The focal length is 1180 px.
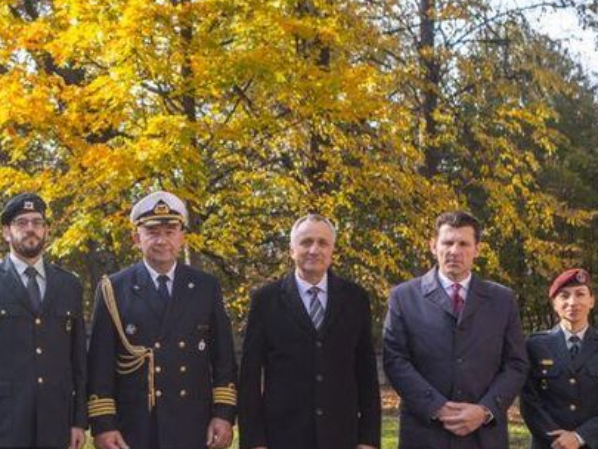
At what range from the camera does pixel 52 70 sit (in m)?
13.5

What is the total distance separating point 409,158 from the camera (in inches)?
592

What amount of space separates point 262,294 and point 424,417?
92cm

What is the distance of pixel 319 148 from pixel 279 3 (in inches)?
91.7

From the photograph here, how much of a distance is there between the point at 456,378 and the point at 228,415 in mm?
1042

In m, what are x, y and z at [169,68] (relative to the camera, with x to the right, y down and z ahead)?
(-1.25, -1.49, 11.39)

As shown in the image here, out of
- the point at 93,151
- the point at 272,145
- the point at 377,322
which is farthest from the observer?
the point at 377,322

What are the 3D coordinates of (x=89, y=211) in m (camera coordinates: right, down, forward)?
(-2.18, -0.14, 12.19)

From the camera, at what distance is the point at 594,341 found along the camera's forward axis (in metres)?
5.70

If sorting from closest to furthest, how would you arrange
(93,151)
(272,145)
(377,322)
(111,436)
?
1. (111,436)
2. (93,151)
3. (272,145)
4. (377,322)

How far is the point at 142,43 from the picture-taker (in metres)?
11.3

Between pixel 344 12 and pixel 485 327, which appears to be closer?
pixel 485 327

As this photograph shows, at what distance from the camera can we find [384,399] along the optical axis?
77.1 ft

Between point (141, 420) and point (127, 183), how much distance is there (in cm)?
630

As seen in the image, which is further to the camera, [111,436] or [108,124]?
[108,124]

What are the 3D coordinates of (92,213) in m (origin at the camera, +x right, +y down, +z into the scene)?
(-2.15, -0.12, 12.16)

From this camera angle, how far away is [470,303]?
17.9ft

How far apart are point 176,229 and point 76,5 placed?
21.2 feet

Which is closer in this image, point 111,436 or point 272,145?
point 111,436

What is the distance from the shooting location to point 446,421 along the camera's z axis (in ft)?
17.2

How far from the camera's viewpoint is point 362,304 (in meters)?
5.43

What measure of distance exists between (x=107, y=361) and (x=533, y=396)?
6.51 feet

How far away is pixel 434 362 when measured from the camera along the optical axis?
5432 millimetres
